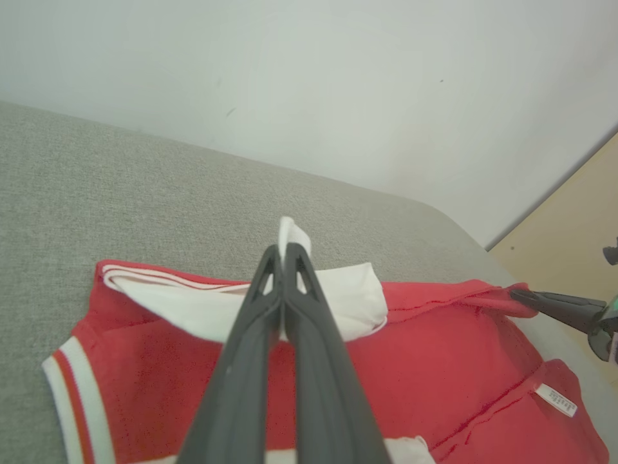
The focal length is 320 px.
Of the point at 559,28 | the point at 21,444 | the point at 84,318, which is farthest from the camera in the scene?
the point at 559,28

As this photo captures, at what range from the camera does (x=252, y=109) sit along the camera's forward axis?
0.502 m

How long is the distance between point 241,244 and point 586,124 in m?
1.138

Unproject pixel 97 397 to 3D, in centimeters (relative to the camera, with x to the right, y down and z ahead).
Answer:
(-8.6, 6.8, 11.4)

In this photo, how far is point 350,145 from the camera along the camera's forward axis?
642 mm

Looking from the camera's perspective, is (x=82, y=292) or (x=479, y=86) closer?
(x=82, y=292)

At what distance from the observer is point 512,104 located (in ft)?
2.474

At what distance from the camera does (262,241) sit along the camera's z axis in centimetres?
25.8

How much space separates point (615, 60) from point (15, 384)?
118.2cm

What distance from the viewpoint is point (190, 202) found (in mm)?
248

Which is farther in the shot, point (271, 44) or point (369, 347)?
point (271, 44)

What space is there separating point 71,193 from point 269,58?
1.227 ft

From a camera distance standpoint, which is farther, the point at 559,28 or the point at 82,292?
the point at 559,28

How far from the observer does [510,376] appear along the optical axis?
0.960 ft

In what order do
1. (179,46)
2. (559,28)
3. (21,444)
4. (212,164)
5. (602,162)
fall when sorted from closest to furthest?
1. (21,444)
2. (212,164)
3. (179,46)
4. (559,28)
5. (602,162)

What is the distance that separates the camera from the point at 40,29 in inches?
12.57

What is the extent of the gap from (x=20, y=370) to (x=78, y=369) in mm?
21

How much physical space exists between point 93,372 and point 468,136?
2.781ft

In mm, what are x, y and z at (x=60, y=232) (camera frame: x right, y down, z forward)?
(-139, 0, 159)

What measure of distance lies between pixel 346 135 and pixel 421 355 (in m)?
0.468

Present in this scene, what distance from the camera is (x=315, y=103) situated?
21.51 inches

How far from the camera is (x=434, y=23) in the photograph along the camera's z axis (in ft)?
1.791

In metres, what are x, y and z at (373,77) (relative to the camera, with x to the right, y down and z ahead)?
(0.113, -0.271, 0.564)
